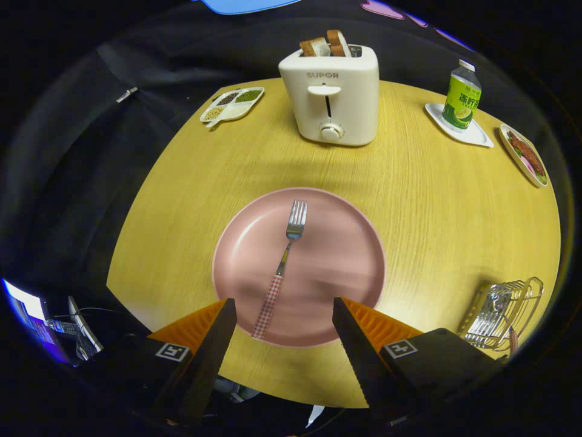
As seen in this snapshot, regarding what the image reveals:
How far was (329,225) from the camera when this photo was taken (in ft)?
0.784

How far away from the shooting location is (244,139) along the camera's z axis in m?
0.360

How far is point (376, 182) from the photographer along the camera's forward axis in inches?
10.04

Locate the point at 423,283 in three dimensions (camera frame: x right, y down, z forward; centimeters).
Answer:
(16.0, 8.6, 18.8)

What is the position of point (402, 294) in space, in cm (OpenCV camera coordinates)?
(13.1, 9.9, 19.1)

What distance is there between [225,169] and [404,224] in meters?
0.302

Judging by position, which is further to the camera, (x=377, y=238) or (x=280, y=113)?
(x=280, y=113)

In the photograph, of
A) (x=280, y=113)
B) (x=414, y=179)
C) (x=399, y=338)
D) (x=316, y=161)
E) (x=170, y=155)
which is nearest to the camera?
(x=399, y=338)

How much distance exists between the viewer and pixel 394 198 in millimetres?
240

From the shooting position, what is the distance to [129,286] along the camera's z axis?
285 mm

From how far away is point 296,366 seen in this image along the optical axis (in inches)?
7.04

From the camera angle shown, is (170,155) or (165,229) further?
(170,155)

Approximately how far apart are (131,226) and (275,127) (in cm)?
40.4

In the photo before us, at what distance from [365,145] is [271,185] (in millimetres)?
168

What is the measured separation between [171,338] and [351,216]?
222mm

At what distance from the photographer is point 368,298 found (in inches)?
7.34

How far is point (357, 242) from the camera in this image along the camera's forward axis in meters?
0.222
